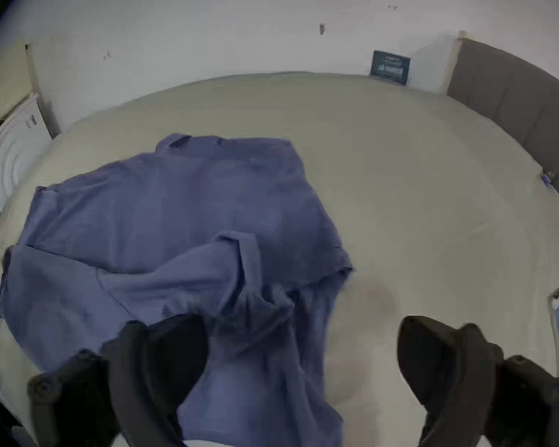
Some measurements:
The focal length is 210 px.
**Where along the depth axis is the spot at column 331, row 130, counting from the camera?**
The camera is 308 millimetres from the spot at column 331, row 130.

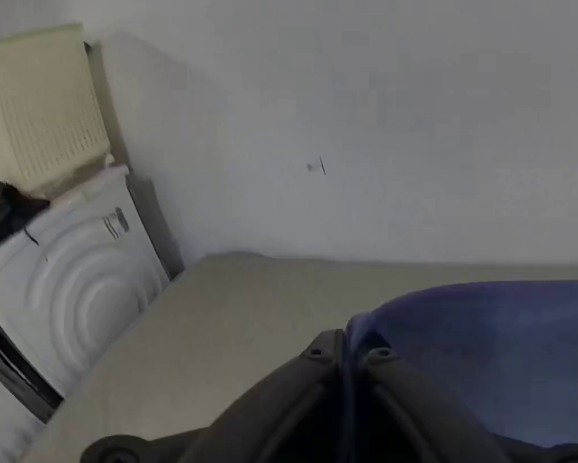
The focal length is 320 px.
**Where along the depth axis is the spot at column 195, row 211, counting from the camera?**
The camera is 1050 millimetres from the spot at column 195, row 211.

